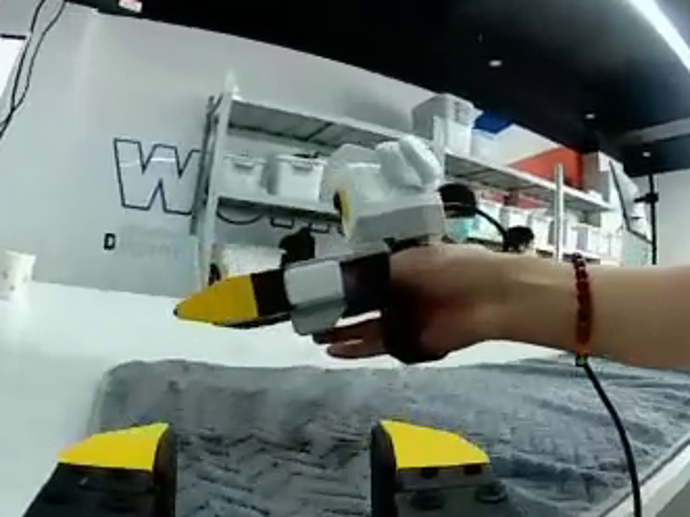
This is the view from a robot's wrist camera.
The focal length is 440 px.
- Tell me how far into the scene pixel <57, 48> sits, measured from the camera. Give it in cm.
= 191
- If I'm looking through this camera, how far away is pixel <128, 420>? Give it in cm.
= 22
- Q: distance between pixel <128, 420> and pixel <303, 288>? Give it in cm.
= 15
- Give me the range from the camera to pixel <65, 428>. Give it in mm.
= 178
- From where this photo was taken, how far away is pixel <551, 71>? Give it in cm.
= 261
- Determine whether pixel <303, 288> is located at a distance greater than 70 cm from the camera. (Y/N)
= N.
